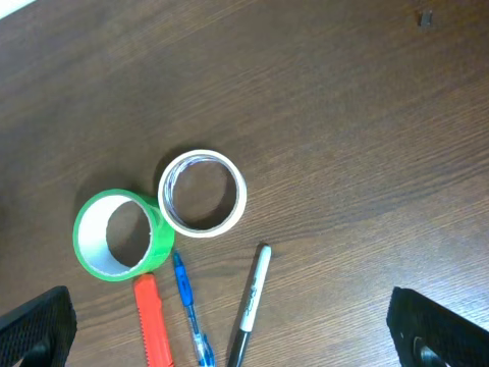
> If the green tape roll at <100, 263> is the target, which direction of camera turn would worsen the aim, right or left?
Right
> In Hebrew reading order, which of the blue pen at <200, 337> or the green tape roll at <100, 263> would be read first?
The blue pen
